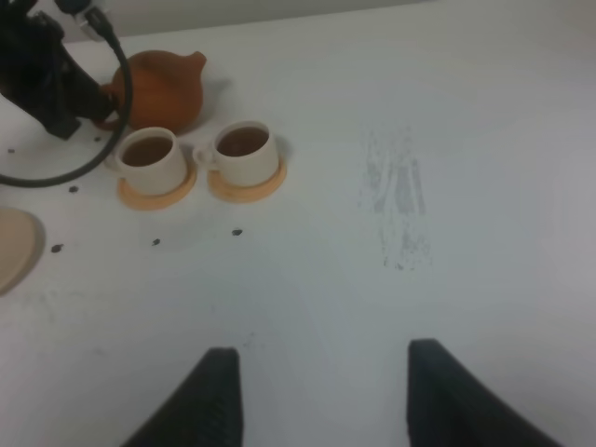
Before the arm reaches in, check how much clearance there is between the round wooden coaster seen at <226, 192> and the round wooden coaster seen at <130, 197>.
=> About 13 mm
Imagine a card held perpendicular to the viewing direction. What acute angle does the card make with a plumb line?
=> About 48°
